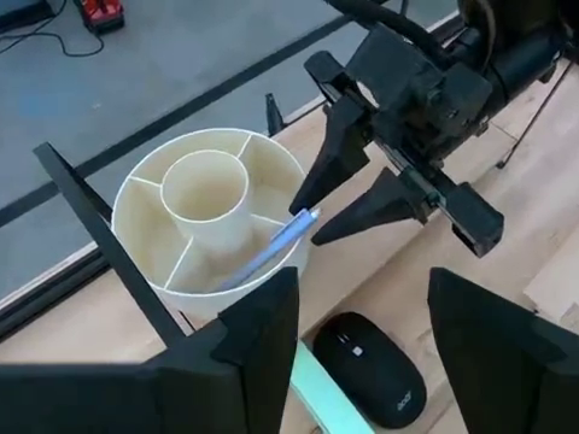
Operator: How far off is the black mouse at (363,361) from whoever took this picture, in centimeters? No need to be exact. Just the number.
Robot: 36
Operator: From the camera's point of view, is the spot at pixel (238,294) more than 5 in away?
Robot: yep
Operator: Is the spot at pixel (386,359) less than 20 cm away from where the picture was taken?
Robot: nope
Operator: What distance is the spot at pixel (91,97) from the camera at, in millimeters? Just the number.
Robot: 1879
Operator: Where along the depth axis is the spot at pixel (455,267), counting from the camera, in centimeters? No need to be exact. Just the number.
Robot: 43
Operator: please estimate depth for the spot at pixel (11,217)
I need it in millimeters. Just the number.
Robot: 1566
